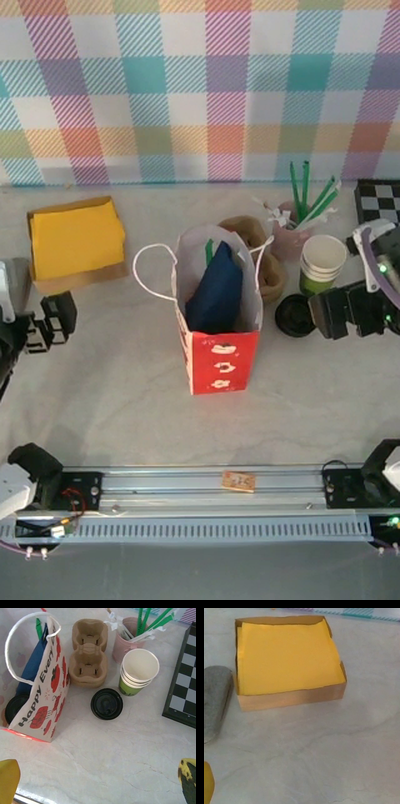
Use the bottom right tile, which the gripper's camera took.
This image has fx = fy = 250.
Q: With the gripper opened to 40 centimeters, will the yellow-lined box at x=288, y=661 fit between the fingers?
A: yes
Q: From where this photo was taken, how far away is the yellow-lined box at x=288, y=661, in cm? Number only.
A: 53.0
